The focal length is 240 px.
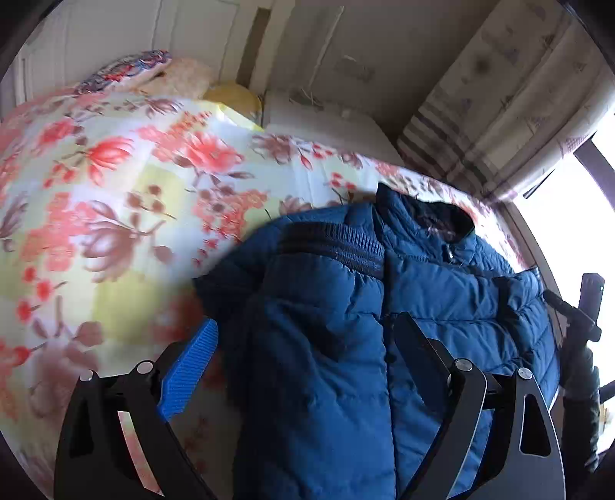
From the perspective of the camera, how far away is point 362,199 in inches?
12.47

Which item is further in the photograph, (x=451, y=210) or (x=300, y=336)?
(x=451, y=210)

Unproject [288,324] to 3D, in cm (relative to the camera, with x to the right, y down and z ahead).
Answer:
(-1.2, 3.9, 12.9)

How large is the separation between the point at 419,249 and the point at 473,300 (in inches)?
4.09

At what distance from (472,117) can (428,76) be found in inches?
14.50

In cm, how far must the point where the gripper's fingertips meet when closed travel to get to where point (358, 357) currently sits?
3.9

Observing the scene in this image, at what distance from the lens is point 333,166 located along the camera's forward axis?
1.113 feet

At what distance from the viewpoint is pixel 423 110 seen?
75.4cm

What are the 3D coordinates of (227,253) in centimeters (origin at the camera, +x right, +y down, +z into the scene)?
(-7.3, -0.1, 20.5)

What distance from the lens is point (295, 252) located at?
0.14 metres

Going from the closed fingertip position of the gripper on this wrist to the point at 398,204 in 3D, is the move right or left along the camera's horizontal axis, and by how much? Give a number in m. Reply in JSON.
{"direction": "right", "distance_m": 0.119}

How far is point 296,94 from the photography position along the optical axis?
824mm

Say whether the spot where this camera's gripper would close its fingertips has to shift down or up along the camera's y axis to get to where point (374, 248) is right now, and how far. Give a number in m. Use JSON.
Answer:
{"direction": "up", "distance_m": 0.039}

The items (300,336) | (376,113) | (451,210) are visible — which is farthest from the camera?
(376,113)

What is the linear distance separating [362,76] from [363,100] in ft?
0.41

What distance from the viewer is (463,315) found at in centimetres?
18.9

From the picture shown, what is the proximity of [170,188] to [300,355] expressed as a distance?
7.61 inches

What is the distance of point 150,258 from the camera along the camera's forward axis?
159 millimetres

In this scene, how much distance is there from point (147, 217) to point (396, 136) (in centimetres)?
123.3

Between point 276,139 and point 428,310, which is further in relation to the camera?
point 276,139

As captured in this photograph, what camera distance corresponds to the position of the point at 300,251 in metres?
0.14

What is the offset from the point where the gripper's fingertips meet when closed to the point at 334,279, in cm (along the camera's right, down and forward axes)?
(1.5, -2.0, 0.5)

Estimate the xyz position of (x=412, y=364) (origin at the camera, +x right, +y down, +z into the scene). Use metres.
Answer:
(0.044, 0.046, 0.086)

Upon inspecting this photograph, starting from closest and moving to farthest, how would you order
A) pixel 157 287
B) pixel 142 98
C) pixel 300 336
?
1. pixel 300 336
2. pixel 157 287
3. pixel 142 98

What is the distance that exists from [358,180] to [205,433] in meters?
0.35

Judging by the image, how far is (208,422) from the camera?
126mm
